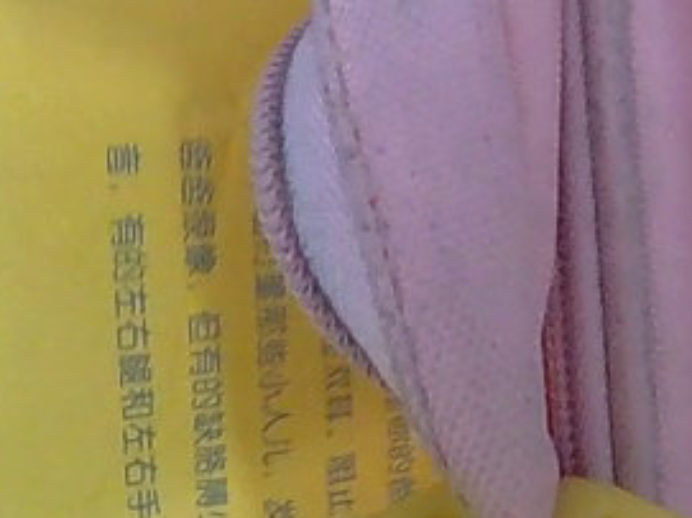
Relative to the camera, is the spot at (481, 200) nearer than the spot at (108, 52)? Return a boolean.
true
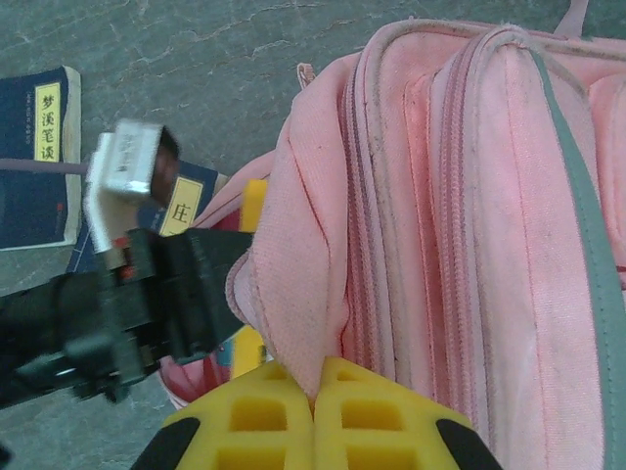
Relative to the camera, is the spot at (502, 353) nearer than the spot at (129, 26)? Return a boolean.
true
